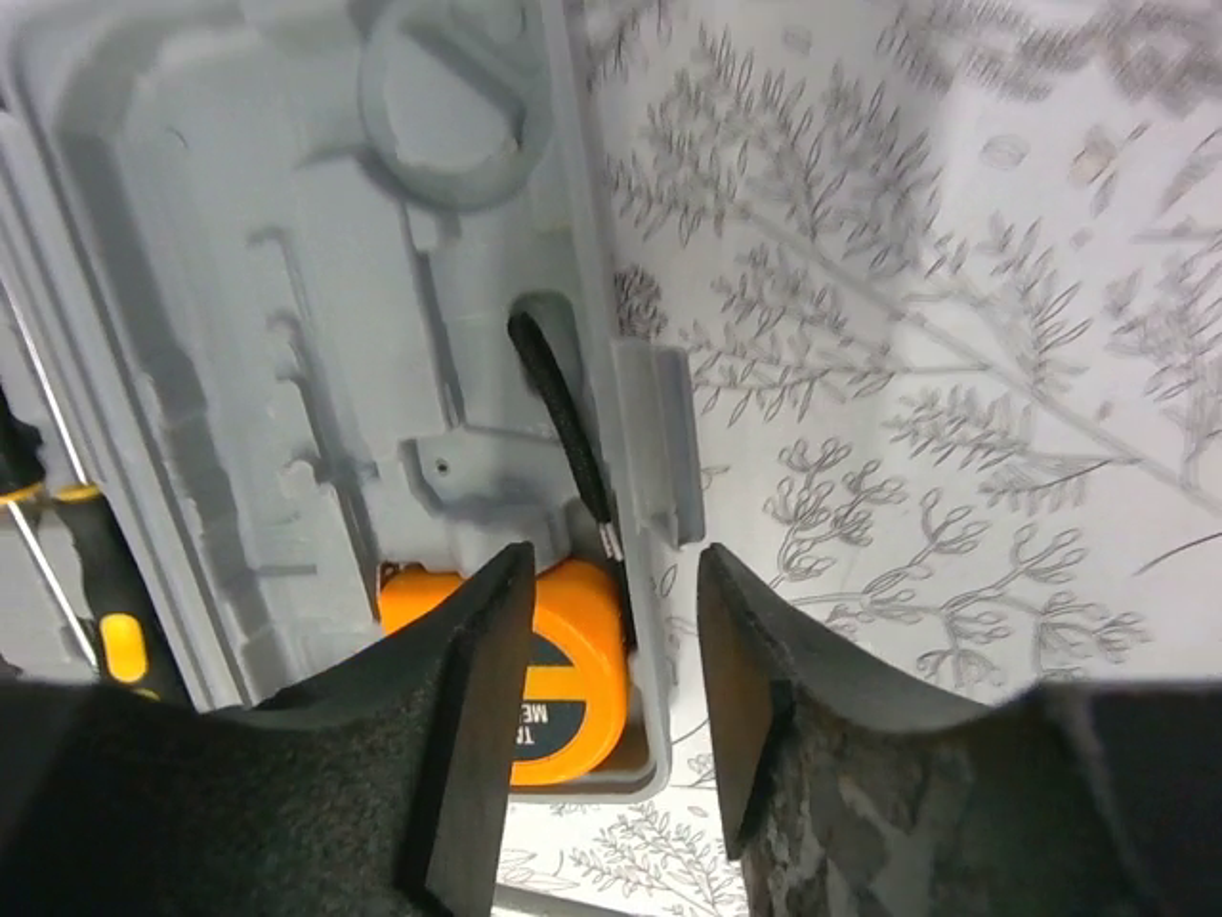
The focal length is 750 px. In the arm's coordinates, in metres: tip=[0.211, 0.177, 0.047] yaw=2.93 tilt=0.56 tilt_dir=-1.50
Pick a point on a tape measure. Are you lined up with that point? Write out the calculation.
Tape measure: pixel (575, 698)
Going straight down, the gripper lands at: (629, 524)
Gap right in the image ≈ -0.013 m
Gap up in the image ≈ -0.046 m
Image right, in the arm's axes = (cos(yaw), sin(yaw)) = (cos(2.93), sin(2.93)) = (-0.978, 0.210)
Image up, in the arm's axes = (-sin(yaw), cos(yaw)) = (-0.210, -0.978)
Move = gap right · image right + gap up · image up = -0.013 · (-0.978, 0.210) + (-0.046) · (-0.210, -0.978) = (0.022, 0.042) m
New position = tip + move = (0.211, 0.177) + (0.022, 0.042) = (0.233, 0.219) m
Distance to move = √(0.022² + 0.042²) = 0.047 m
Lined up (within 0.02 m)? 0.047 ≥ 0.02, so no
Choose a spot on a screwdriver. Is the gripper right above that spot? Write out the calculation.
Screwdriver: pixel (138, 658)
Going straight down, the gripper lands at: (629, 524)
Gap right in the image ≈ -0.138 m
Gap up in the image ≈ -0.049 m
Image right, in the arm's axes = (cos(yaw), sin(yaw)) = (cos(2.93), sin(2.93)) = (-0.978, 0.210)
Image up, in the arm's axes = (-sin(yaw), cos(yaw)) = (-0.210, -0.978)
Move = gap right · image right + gap up · image up = -0.138 · (-0.978, 0.210) + (-0.049) · (-0.210, -0.978) = (0.145, 0.019) m
New position = tip + move = (0.211, 0.177) + (0.145, 0.019) = (0.356, 0.196) m
Distance to move = √(0.145² + 0.019²) = 0.146 m
Lined up (within 0.02 m)? 0.146 ≥ 0.02, so no
